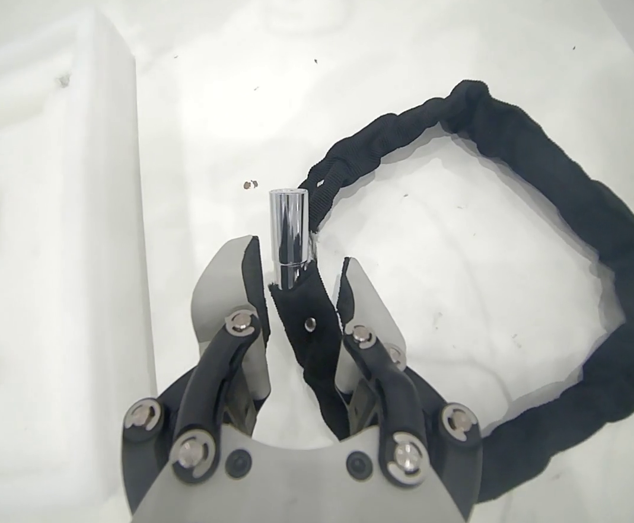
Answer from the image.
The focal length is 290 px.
From where the picture was taken, the spot at column 461, row 86 is about 16.0 centimetres away.
From where the picture was taken, the spot at column 531, row 370 is about 14.4 centimetres away.
From where the picture was taken, the spot at column 290, row 193 is about 12.7 centimetres away.
From where the picture was taken, the spot at column 86, row 353 is about 12.1 centimetres away.
From where the picture was taken, the spot at column 505, row 203 is about 16.7 centimetres away.
From where the picture was taken, the spot at column 137, row 198 is about 17.8 centimetres away.
